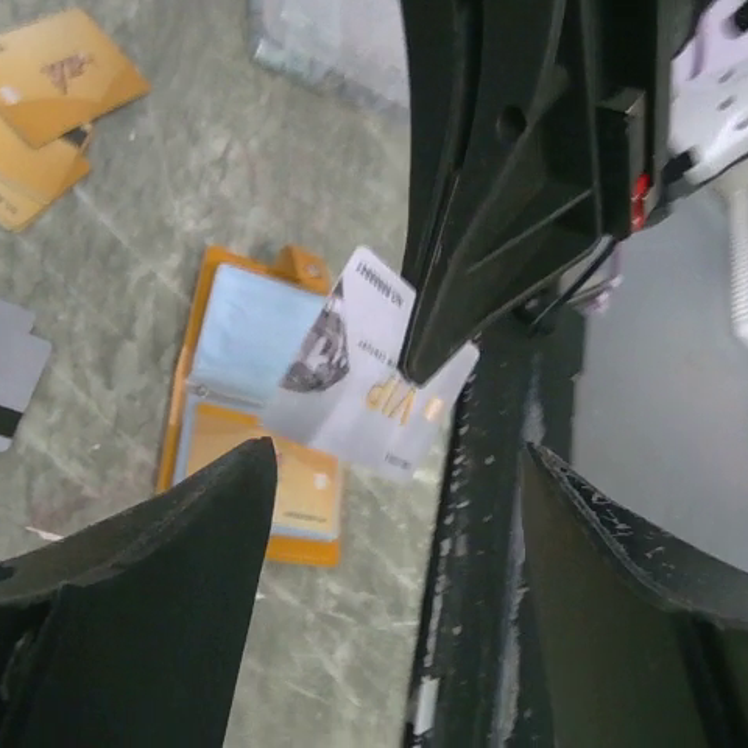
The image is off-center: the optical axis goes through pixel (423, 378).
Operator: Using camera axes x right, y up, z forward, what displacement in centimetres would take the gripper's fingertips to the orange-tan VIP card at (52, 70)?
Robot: (-18.5, 17.5, 19.3)
